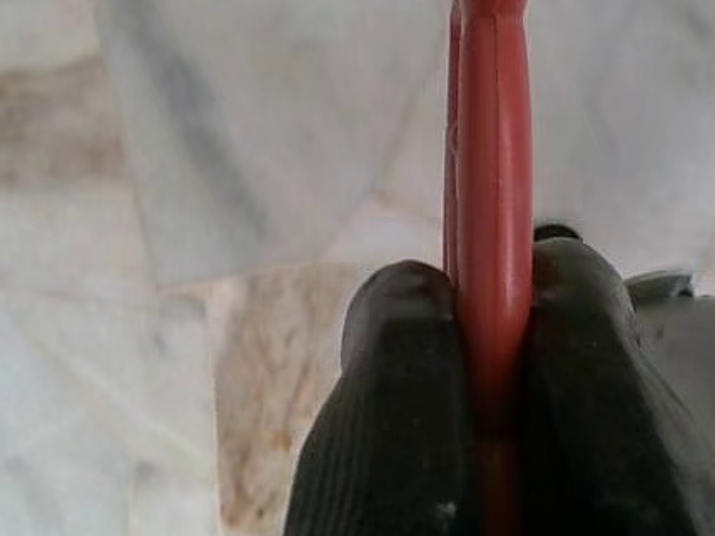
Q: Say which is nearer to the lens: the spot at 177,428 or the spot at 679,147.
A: the spot at 679,147
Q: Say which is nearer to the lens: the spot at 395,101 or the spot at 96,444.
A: the spot at 395,101
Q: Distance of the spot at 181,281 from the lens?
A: ~696 millimeters
